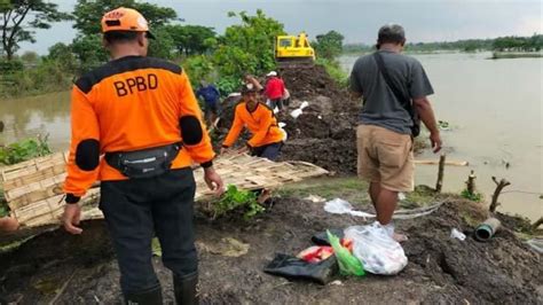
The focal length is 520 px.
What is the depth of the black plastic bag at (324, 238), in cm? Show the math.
Edges: (311, 240), (343, 233)
True size ≈ 26.1 cm
Apparent size = √((343 - 311)² + (240 - 233)²) = 33 px
Depth = focal length × true size / apparent size = 520 × 26.1 / 33 = 411.3 cm
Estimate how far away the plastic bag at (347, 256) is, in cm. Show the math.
Edges: (328, 229), (346, 274)
True size ≈ 32.8 cm
Apparent size = √((346 - 328)² + (274 - 229)²) = 48 px
Depth = focal length × true size / apparent size = 520 × 32.8 / 48 = 355.3 cm
